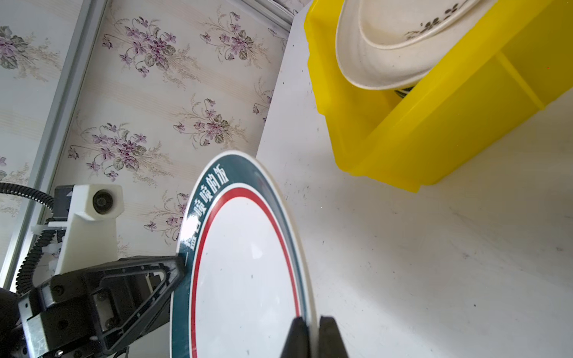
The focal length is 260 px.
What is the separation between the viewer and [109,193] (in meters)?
0.265

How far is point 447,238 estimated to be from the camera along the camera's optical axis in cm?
19.7

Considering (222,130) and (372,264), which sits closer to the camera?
(372,264)

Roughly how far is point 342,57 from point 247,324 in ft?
0.772

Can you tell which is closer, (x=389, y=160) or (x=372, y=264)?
(x=389, y=160)

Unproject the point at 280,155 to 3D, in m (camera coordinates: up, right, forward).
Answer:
(0.046, -0.009, 0.543)

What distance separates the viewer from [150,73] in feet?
2.060

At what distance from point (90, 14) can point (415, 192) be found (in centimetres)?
67.8

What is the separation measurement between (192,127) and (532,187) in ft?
2.174

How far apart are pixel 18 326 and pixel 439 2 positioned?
435 millimetres

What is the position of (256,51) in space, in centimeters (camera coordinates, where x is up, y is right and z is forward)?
(32.6, -7.7, 71.9)

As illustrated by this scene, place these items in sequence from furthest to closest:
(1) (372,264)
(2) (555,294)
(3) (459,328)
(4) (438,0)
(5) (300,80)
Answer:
(5) (300,80)
(1) (372,264)
(4) (438,0)
(3) (459,328)
(2) (555,294)

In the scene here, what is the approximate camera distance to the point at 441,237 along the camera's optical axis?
0.659ft

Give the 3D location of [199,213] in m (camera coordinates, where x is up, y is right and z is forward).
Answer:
(-0.025, -0.065, 0.204)

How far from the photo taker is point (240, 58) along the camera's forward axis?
70.4cm

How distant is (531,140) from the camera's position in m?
0.162

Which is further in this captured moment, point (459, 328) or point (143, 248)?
point (143, 248)

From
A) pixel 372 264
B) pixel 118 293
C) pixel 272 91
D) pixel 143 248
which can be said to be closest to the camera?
pixel 118 293

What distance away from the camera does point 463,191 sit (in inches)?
7.65

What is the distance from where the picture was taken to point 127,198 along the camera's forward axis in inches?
24.88

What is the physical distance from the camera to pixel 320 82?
0.809 feet

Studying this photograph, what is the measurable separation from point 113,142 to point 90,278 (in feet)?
1.571

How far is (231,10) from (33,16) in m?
0.382
